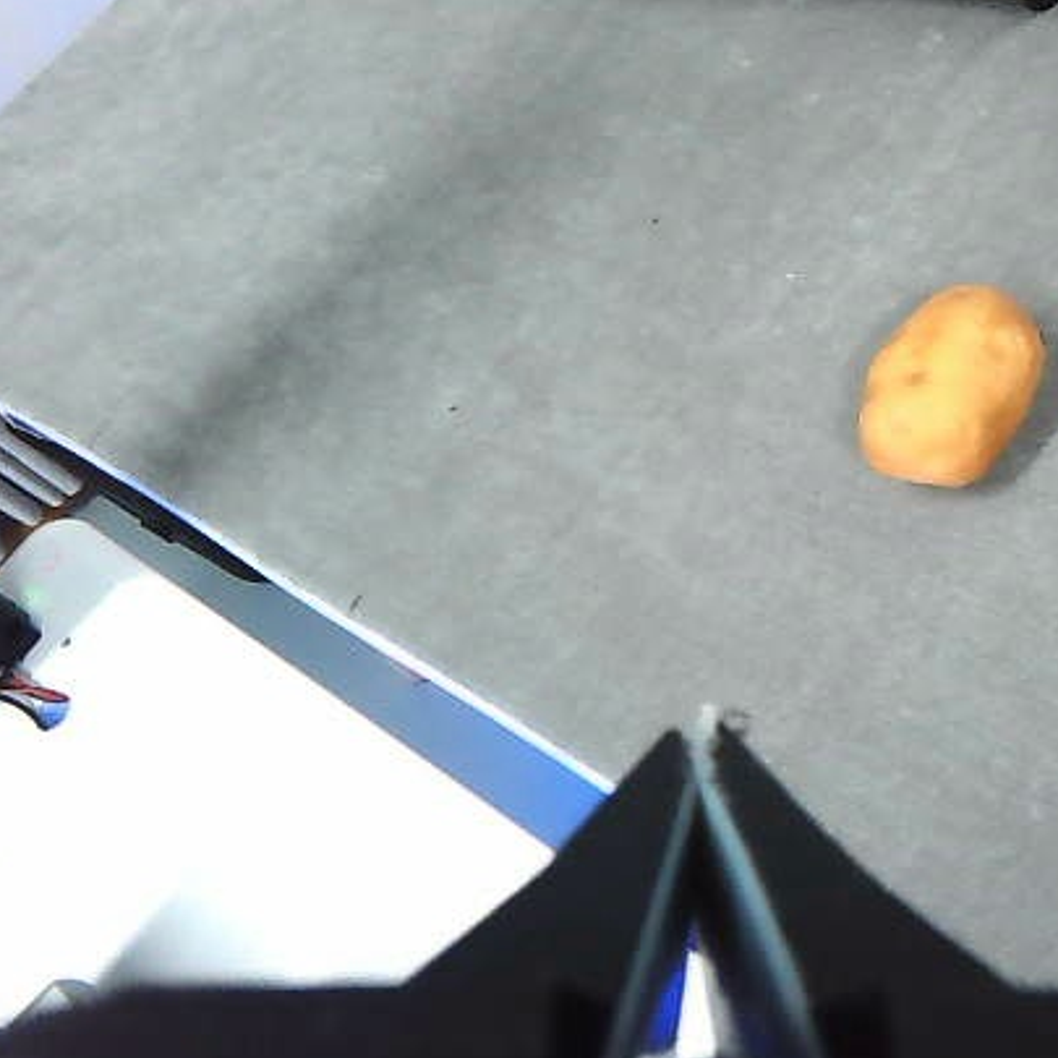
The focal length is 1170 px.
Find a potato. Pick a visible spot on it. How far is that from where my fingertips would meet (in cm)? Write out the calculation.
Where the fingertips would meet: pixel (701, 755), depth ≈ 13.4 cm
Potato: pixel (957, 374), depth ≈ 44.5 cm
Forward = object depth − fingertip depth = 44.5 − 13.4 = 31.1 cm
Right of the fingertips ≈ 9.7 cm
Down from the fingertips ≈ -8.4 cm
Total distance = √(forward² + right² + down²) = √(31.1² + 9.7² + (-8.4)²) = 33.6 cm
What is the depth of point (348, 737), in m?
0.508
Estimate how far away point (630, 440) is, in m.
0.544
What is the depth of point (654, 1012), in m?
0.098
